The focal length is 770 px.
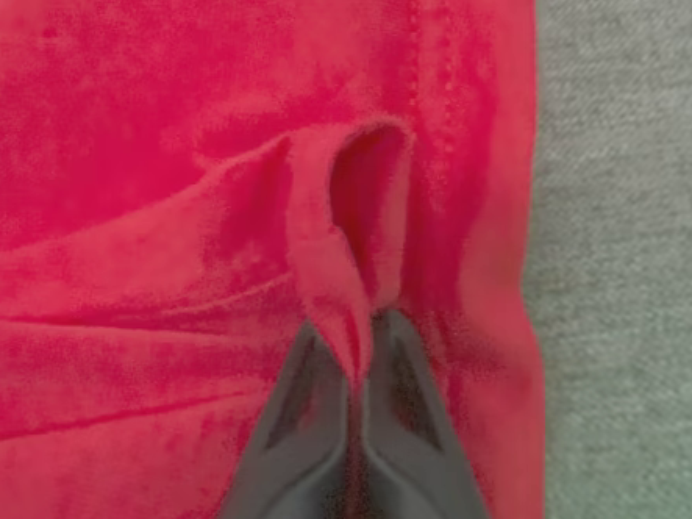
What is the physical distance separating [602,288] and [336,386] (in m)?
0.040

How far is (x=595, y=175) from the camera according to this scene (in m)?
0.108

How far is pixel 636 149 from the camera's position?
0.109m

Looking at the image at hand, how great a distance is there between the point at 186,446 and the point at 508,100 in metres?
0.062

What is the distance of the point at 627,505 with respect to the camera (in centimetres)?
9.0

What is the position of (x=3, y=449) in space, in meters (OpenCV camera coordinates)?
(-0.043, 0.024, 0.098)

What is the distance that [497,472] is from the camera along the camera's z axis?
9.1 cm

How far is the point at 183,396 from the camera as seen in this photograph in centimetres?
9.9

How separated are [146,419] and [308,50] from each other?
0.179ft

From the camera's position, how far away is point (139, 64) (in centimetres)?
11.0

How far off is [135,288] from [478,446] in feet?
0.156

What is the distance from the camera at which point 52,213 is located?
0.109 m

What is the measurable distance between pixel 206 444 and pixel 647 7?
3.70 inches

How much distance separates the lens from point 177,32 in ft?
0.360

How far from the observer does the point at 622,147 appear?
0.110 meters

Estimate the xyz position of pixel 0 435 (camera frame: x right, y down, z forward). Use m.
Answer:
(-0.044, 0.022, 0.100)

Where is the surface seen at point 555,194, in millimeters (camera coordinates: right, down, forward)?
(29, -9, 107)

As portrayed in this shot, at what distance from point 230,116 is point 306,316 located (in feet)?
0.107
